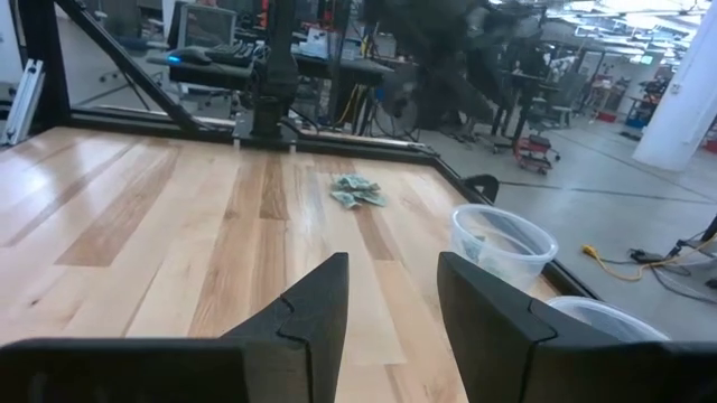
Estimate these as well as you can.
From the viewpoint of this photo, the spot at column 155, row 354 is 3.5 cm away.
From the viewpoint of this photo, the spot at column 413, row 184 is 67.5 cm away.
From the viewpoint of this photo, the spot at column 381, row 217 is 52.7 cm away.
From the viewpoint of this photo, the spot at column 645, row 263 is 249.2 cm away.
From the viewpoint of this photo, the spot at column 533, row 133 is 434.6 cm away.
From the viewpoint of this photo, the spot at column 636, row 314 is 193.9 cm away.
